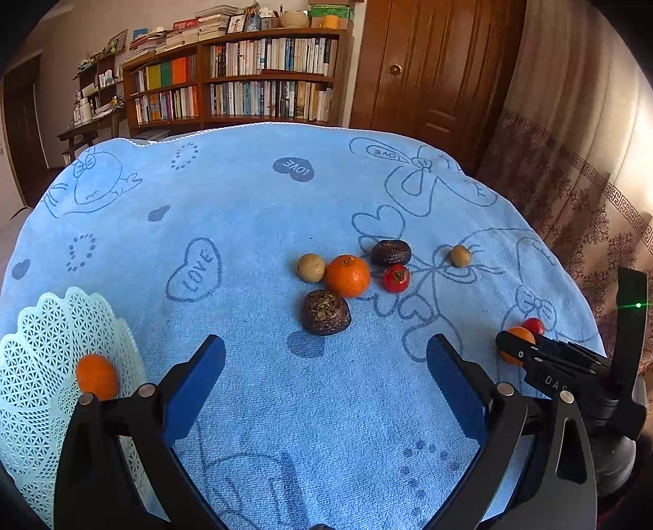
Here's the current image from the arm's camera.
est. distance the dark wrinkled fruit located at <326, 312> to the lone tan fruit located at <461, 256>	0.180 m.
real distance the bookshelf located at <236, 81> to the small tomato located at <395, 279>	1.479 m.
the wooden door located at <432, 65> distance to camera	0.925 m.
estimated width of the tan round fruit located at <311, 267>	0.027 m.
